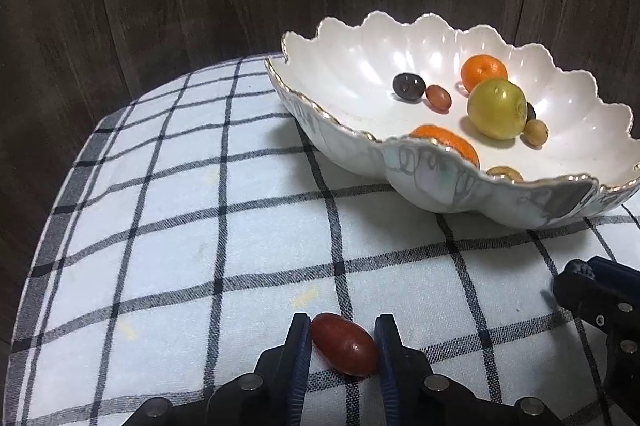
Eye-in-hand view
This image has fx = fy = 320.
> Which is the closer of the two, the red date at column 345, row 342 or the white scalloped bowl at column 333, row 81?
the red date
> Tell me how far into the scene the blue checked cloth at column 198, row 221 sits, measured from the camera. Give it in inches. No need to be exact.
7 inches
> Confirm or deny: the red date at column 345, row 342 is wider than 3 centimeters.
no
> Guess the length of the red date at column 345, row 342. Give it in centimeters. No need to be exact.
3 centimeters
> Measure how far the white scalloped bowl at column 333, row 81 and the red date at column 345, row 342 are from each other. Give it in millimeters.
214 millimeters
